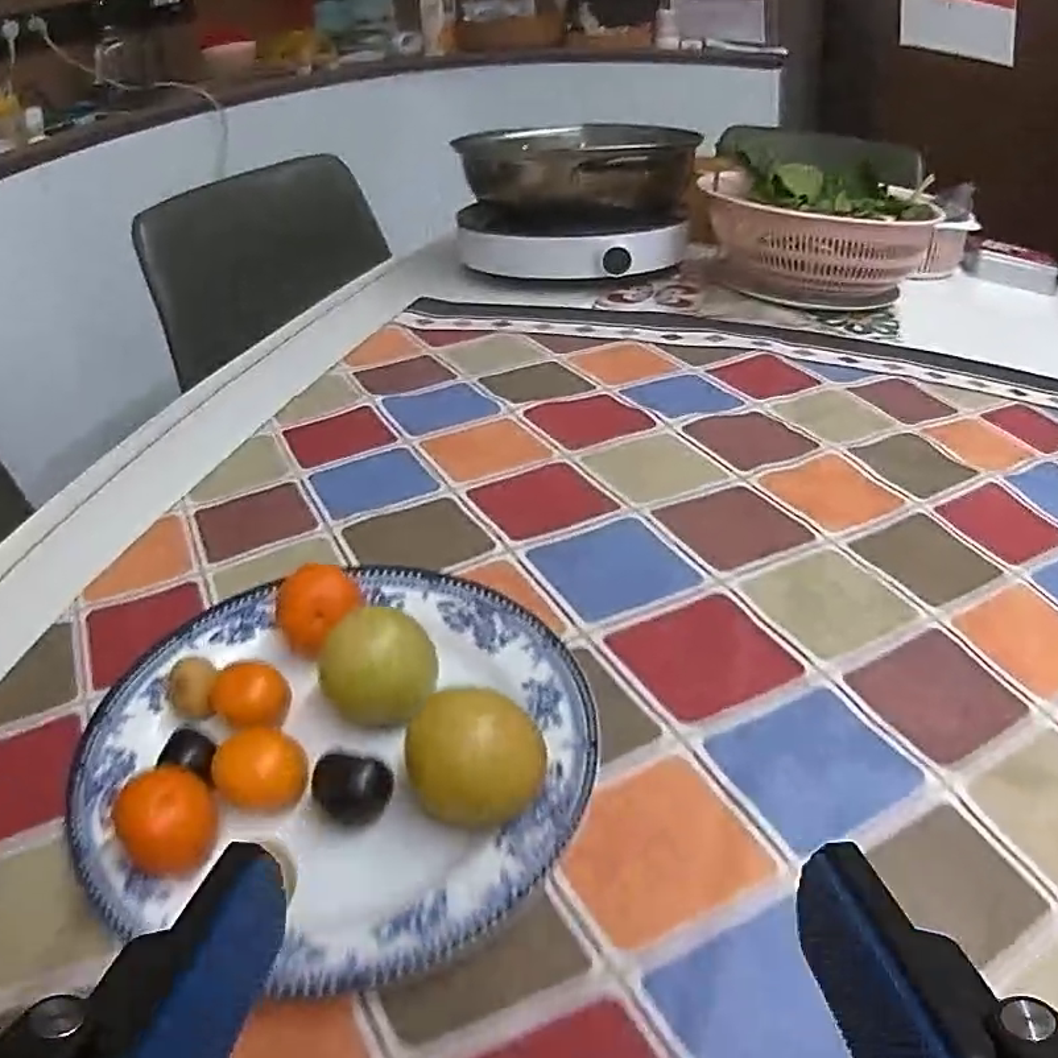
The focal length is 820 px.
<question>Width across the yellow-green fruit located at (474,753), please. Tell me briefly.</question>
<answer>Approximately 0.048m.</answer>
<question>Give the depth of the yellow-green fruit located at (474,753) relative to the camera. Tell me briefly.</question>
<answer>Maybe 0.269m.</answer>
